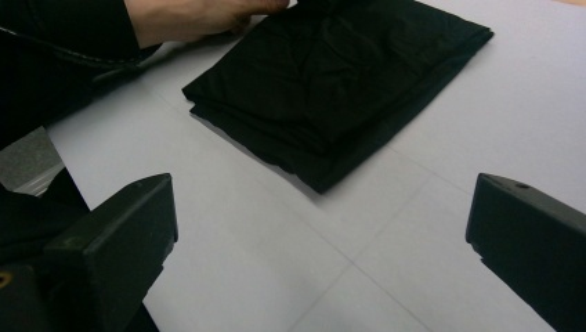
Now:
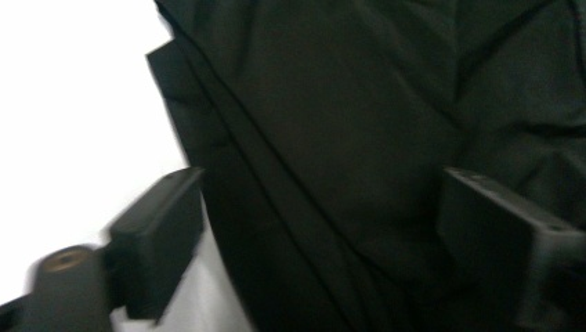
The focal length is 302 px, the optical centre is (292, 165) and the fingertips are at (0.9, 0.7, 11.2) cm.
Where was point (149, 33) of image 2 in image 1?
[187, 106]
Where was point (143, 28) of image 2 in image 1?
[184, 105]
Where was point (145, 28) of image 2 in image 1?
[184, 105]
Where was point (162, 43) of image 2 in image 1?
[192, 106]
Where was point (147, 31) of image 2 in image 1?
[185, 106]
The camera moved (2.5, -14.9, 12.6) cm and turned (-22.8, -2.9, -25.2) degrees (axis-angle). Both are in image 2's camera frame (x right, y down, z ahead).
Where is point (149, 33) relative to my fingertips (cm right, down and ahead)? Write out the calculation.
Match in image 1: (187, 106)
Lens distortion: small
Without the rotation = (187, 106) rotated by (22.8, 2.9, 25.2) degrees = (255, -79)
Parallax in y = -79 - 33 = -112 px
Pixels from centre = -79 - 165 = -244 px
Depth = (focal length * move down - pixels from centre * move ahead) / parallax = (302 * (-14.9) - (-244) * 12.6) / (-112) = (-4499.8 - (-3074.4)) / (-112) = -1425.4 / (-112) = 12.7 cm
Right of the camera = (x - centre x) * depth / focal length = (149 - 292) * 12.7 / 302 = -6.0 cm
Down from the camera = (y - centre y) * depth / focal length = (33 - 165) * 12.7 / 302 = -5.6 cm
From the fingertips = (right, down, depth) - fingertips = (-6.0, -5.6, 12.7) - (0.9, 0.7, 11.2) = (-6.9, -6.3, 1.5) cm
Would the fingertips close on that exact spot? no
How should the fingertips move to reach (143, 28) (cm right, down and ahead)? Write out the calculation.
Match in image 1: (184, 105)
Lens distortion: small
Without the rotation = (184, 105) rotated by (22.8, 2.9, 25.2) degrees = (252, -82)
Parallax in y = -82 - 28 = -110 px
Pixels from centre = -82 - 165 = -247 px
Depth = (focal length * move down - pixels from centre * move ahead) / parallax = (302 * (-14.9) - (-247) * 12.6) / (-110) = (-4499.8 - (-3112.2)) / (-110) = -1387.6 / (-110) = 12.6 cm
Right of the camera = (x - centre x) * depth / focal length = (143 - 292) * 12.6 / 302 = -6.2 cm
Down from the camera = (y - centre y) * depth / focal length = (28 - 165) * 12.6 / 302 = -5.7 cm
From the fingertips = (right, down, depth) - fingertips = (-6.2, -5.7, 12.6) - (0.9, 0.7, 11.2) = (-7.1, -6.4, 1.4) cm
Would the fingertips close on that exact spot? no
